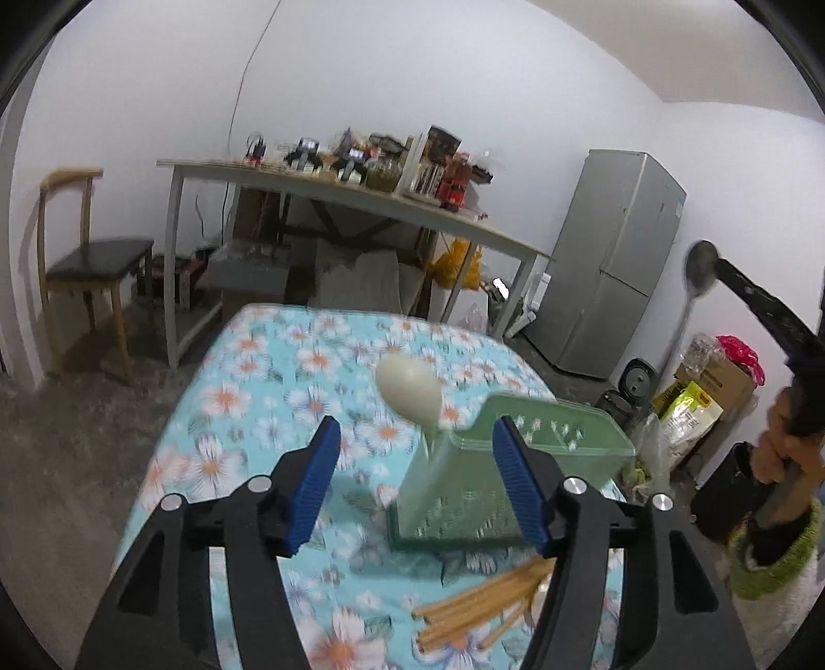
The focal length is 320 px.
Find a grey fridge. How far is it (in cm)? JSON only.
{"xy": [613, 258], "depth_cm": 157.4}
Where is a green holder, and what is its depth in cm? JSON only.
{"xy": [464, 494], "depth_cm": 19.1}
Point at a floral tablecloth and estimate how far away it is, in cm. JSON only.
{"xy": [248, 412], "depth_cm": 29.6}
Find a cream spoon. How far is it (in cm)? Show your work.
Location: (407, 389)
Edges: (380, 357), (440, 417)
Size in the image = sqrt((440 - 380)^2 + (417 - 357)^2) = 85 px
Actual size ≈ 5.9 cm
Distance = focal length * actual size / size in the image = 320 * 5.9 / 85 = 22.2 cm
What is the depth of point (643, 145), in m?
1.720
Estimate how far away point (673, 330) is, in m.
1.628
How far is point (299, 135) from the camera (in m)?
1.558
